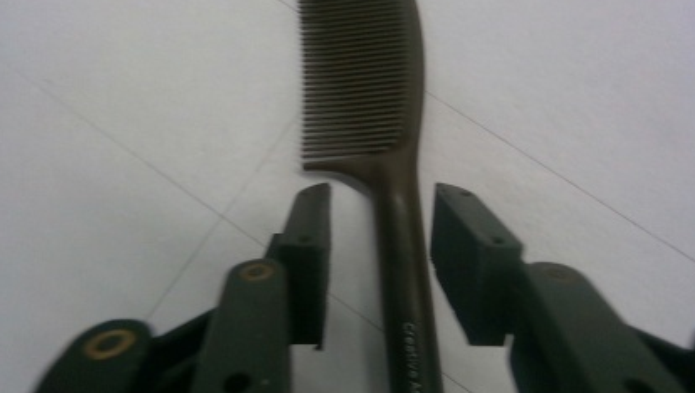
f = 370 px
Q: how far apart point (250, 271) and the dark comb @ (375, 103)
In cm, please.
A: About 9.9 centimeters, straight-line.
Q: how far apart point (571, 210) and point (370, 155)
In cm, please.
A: About 8.6 centimeters, straight-line.
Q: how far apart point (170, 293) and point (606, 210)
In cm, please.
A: About 18.0 centimeters, straight-line.
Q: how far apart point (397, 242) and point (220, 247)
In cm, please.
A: About 7.1 centimeters, straight-line.
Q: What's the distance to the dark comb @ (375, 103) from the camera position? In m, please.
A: 0.150 meters.
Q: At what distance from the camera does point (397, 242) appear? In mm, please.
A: Close to 134 millimeters.
